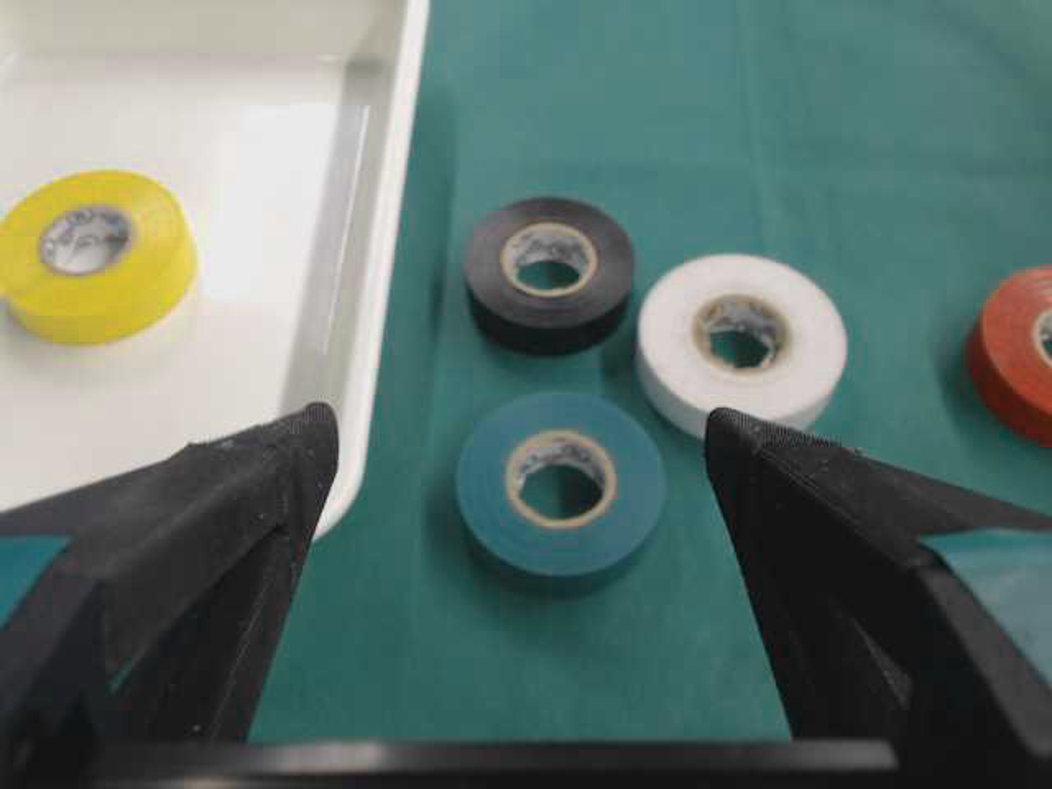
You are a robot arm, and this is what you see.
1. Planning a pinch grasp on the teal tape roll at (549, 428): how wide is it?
7 cm
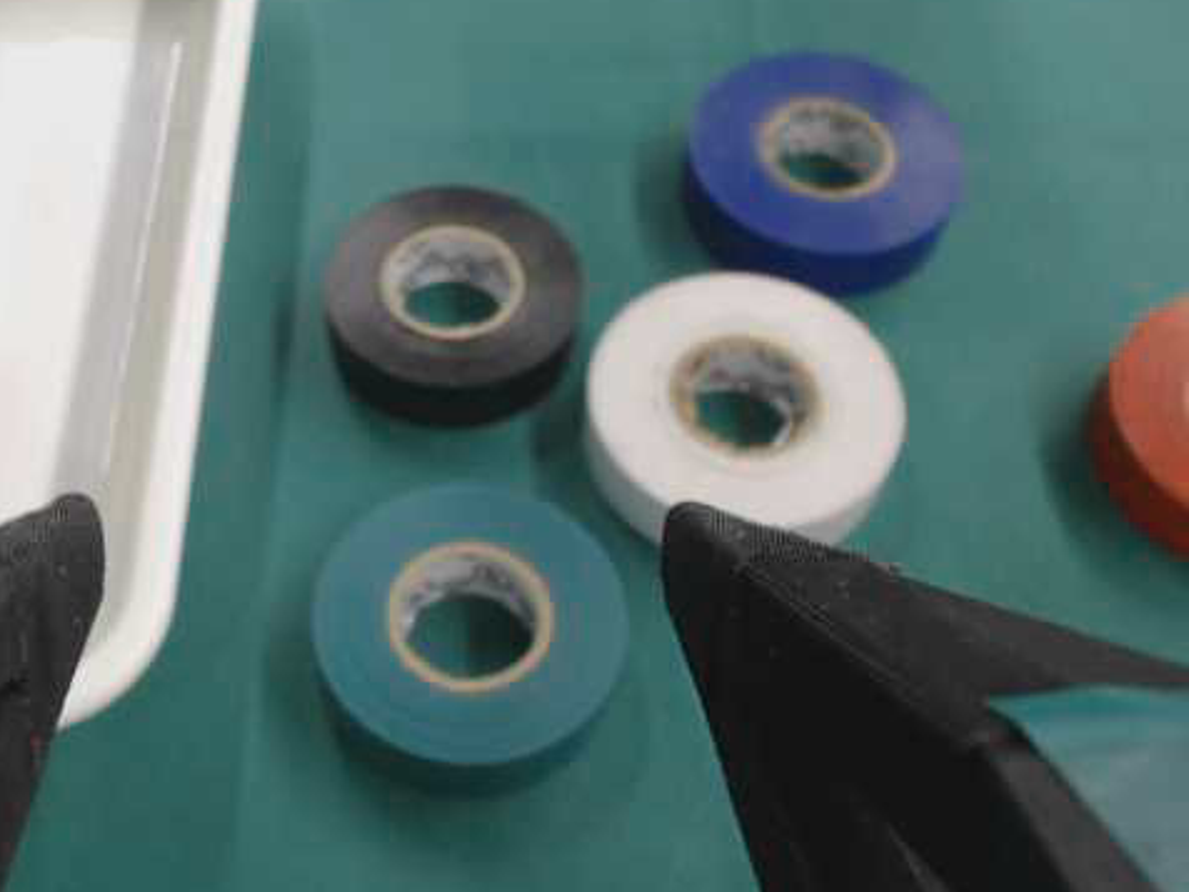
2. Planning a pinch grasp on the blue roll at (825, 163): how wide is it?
7 cm
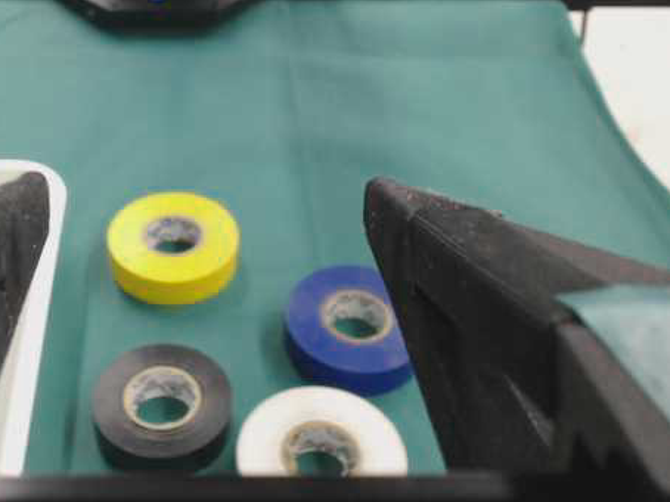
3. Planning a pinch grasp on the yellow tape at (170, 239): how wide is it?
7 cm
